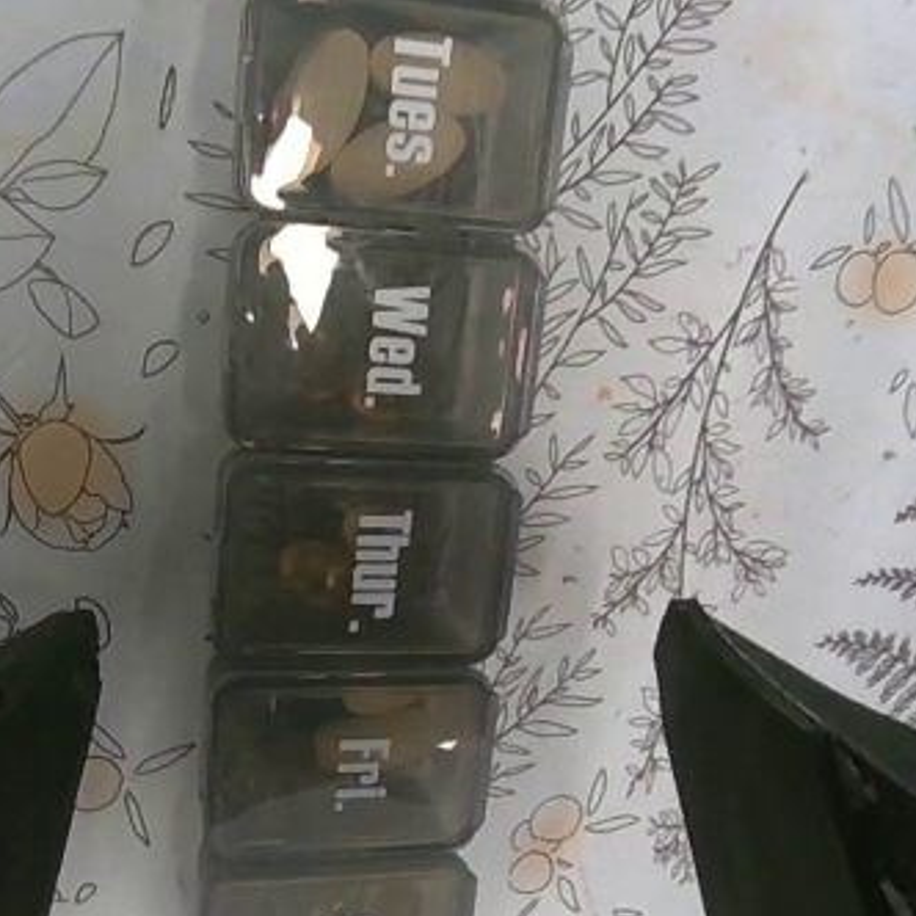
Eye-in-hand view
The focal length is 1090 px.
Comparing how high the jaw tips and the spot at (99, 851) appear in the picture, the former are higher.
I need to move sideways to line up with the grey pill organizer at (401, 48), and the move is 0.1 inches to the right.
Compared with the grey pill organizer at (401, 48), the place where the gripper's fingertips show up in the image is lower.
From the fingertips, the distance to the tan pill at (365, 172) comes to 2.4 inches.
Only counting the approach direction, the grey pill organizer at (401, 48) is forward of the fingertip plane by 1.5 inches.
